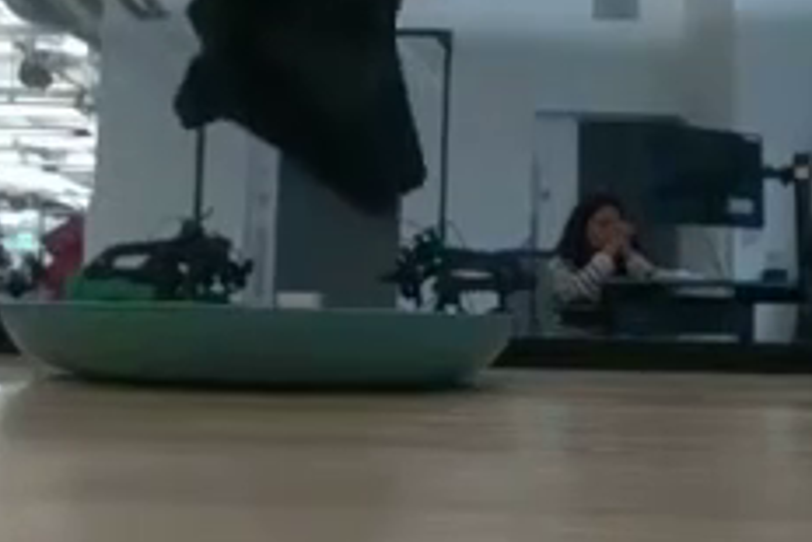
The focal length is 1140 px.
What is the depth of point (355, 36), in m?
0.409
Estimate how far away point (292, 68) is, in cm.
39.4
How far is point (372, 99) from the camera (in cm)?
40.4
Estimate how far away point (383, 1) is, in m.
0.406
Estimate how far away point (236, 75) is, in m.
0.447
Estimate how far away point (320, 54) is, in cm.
39.4
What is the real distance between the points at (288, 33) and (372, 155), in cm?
5.2
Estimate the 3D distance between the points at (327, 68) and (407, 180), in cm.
5.0
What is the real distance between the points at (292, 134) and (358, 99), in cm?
4.6
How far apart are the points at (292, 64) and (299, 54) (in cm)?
0.5
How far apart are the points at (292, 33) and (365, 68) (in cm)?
3.2
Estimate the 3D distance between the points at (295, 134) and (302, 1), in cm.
7.2
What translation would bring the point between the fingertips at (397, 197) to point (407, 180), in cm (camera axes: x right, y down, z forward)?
0.4, -0.6, -1.7
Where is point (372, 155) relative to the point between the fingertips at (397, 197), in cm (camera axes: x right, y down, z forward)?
-0.8, -1.5, -2.3
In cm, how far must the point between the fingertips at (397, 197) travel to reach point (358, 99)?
4.4
